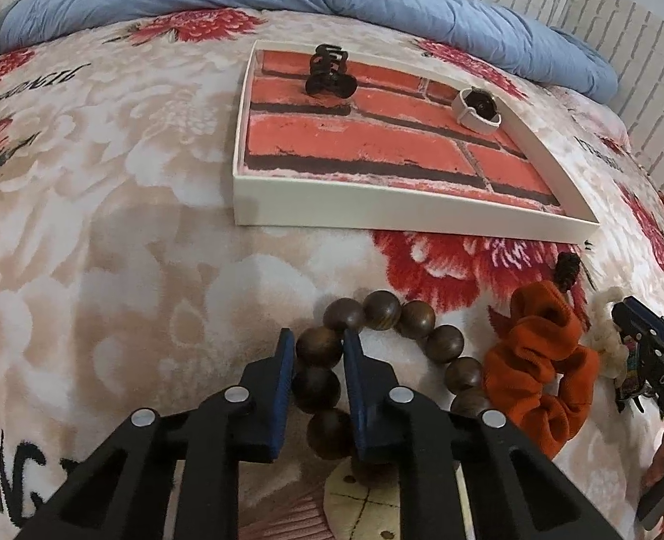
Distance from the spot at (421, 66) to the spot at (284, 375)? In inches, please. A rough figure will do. Estimated: 19 inches.
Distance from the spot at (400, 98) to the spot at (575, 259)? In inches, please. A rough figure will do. Estimated: 10 inches.
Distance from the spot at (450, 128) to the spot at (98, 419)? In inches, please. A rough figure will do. Estimated: 14 inches.
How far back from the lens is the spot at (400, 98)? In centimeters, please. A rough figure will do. 30 centimeters or so.
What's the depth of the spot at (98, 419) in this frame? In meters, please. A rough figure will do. 0.09 meters from the camera.
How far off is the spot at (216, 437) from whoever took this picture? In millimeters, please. I'd estimate 58 millimeters.
